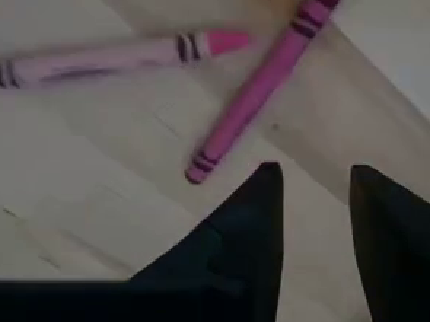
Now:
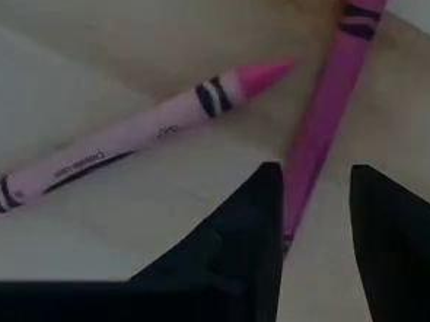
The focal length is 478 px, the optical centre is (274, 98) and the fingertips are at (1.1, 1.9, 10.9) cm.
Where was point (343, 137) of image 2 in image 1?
[272, 101]
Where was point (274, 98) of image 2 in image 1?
[231, 60]
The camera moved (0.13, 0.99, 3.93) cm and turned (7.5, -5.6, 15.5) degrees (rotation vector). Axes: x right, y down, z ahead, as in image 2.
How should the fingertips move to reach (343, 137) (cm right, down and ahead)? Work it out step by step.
Match in image 1: (272, 101)
Lens distortion: small
With the camera's turn undone = (272, 101) rotated by (-7.5, 5.6, -15.5) degrees = (328, 157)
Parallax in y = 157 − 137 = 20 px
Pixels from centre = 157 − 98 = 59 px
Depth = (focal length × move down − pixels from centre × move ahead) / parallax = (478 × 0.99 − 59 × 3.93) / 20 = (473.22 − 231.87) / 20 = 241.35 / 20 = 12.1 cm
Right of the camera = (x − centre x) × depth / focal length = (343 − 274) × 12.1 / 478 = 1.7 cm
Down from the camera = (y − centre y) × depth / focal length = (137 − 98) × 12.1 / 478 = 1.0 cm
From the fingertips = (right, down, depth) − fingertips = (1.7, 1.0, 12.1) − (1.1, 1.9, 10.9) = (0.6, -0.9, 1.2) cm
Would the fingertips close on that exact spot? maybe
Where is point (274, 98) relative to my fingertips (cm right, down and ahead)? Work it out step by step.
Match in image 1: (231, 60)
Lens distortion: small
With the camera's turn undone = (231, 60) rotated by (-7.5, 5.6, -15.5) degrees = (277, 129)
Parallax in y = 129 − 98 = 31 px
Pixels from centre = 129 − 98 = 31 px
Depth = (focal length × move down − pixels from centre × move ahead) / parallax = (478 × 0.99 − 31 × 3.93) / 31 = (473.22 − 121.83) / 31 = 351.39 / 31 = 11.3 cm
Right of the camera = (x − centre x) × depth / focal length = (274 − 274) × 11.3 / 478 = 0.0 cm
Down from the camera = (y − centre y) × depth / focal length = (98 − 98) × 11.3 / 478 = 0.0 cm
From the fingertips = (right, down, depth) − fingertips = (0.0, 0.0, 11.3) − (1.1, 1.9, 10.9) = (-1.1, -1.9, 0.4) cm
Would the fingertips close on that exact spot? maybe
